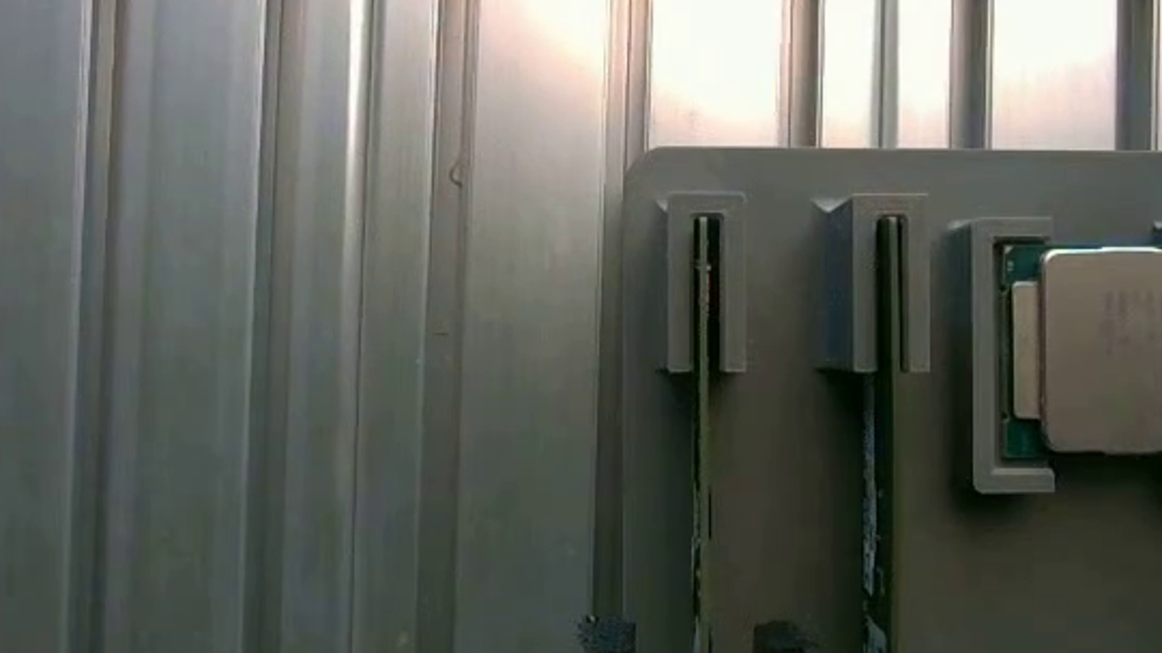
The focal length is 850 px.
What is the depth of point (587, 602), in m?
0.19
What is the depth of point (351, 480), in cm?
19.2
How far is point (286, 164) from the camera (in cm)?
19.3
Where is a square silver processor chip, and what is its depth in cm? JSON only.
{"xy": [1130, 312], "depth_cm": 17.5}
